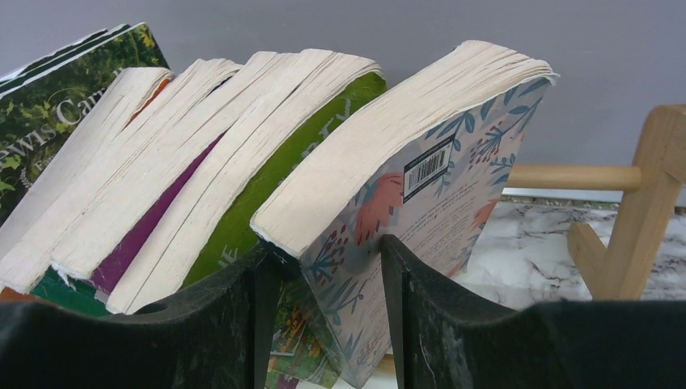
Question: Is the book @ column 404, row 174 within 0.8 in of the gripper's line of approach?
(A) No
(B) Yes
Answer: A

